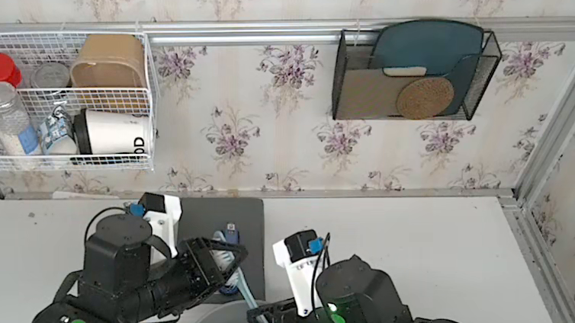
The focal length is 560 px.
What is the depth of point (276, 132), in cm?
116.3
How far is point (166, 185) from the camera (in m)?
1.25
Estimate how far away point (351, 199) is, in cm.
123.2
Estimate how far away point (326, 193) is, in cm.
127.6
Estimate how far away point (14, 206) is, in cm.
124.0
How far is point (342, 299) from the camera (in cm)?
51.3
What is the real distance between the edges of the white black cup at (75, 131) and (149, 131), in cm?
12.2
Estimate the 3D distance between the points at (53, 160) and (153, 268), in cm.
45.8
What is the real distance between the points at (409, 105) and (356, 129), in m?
0.17
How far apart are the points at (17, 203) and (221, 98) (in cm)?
52.4
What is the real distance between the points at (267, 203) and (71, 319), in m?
0.73
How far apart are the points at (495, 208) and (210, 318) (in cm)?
73.4
